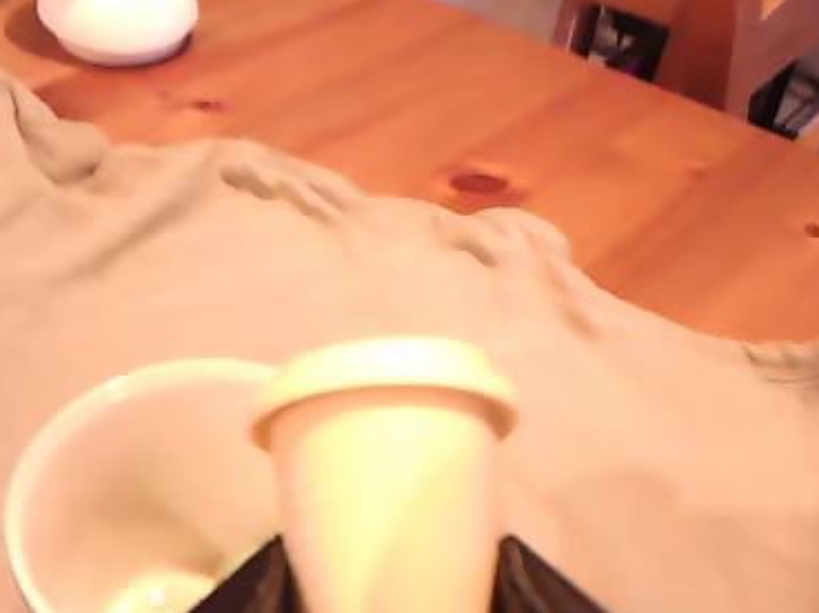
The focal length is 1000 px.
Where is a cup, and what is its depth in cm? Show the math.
Location: (378, 429)
Opposite edges: (282, 521), (498, 521)
Span in pixels = 498 - 282 = 216 px
Real span ≈ 2.7 cm
Distance from the camera = focal length × real span / span in pixels = 1000 × 2.7 / 216 = 12.5 cm
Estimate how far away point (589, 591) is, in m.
0.29
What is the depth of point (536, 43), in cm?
57.3
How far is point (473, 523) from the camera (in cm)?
11.9
